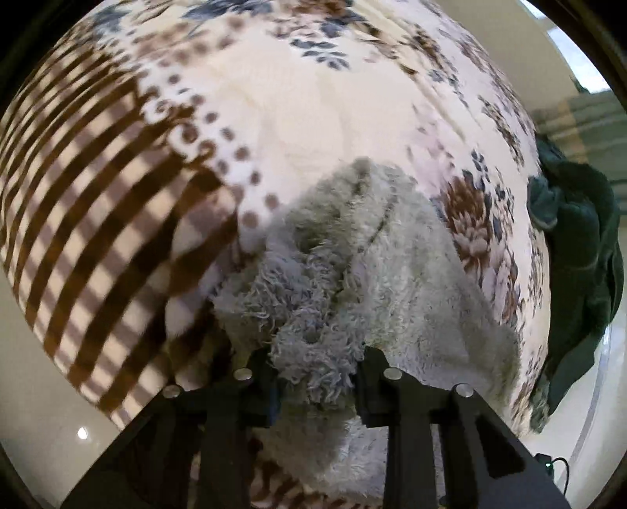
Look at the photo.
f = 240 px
Prompt: Can you tell me which is farther away, the point at (163, 249) or the patterned blanket near (294, 98)?
Response: The patterned blanket near (294, 98) is further.

Prompt: How far back from the lens is the point at (262, 282)?
Response: It's roughly 103 mm from the lens.

Prompt: Is the point at (166, 281) less than 200 mm away from where the picture was taken?
Response: Yes.

Prompt: Which sits in front relative to the camera, the point at (462, 85) or the point at (247, 183)?
Response: The point at (247, 183), I think.

Prompt: Is the point at (182, 164) more than 200 mm from where the picture was taken?
Response: No.

Prompt: How far back from the lens is the point at (280, 201)?
Response: Around 144 mm.

